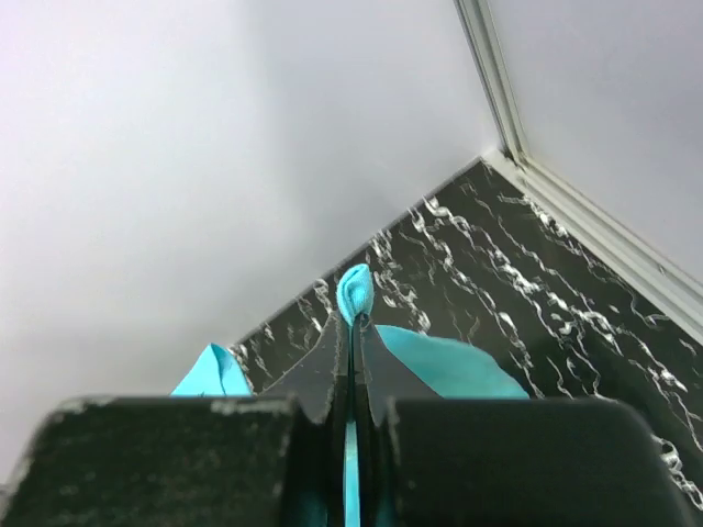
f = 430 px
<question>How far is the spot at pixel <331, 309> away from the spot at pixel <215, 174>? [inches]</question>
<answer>12.3 in</answer>
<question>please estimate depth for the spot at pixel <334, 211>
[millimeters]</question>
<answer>725 mm</answer>
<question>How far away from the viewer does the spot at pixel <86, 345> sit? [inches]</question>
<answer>27.6 in</answer>
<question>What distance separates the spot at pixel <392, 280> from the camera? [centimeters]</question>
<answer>73.8 cm</answer>
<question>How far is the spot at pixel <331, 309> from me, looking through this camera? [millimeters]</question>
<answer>775 mm</answer>
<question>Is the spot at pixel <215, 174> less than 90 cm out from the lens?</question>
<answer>yep</answer>
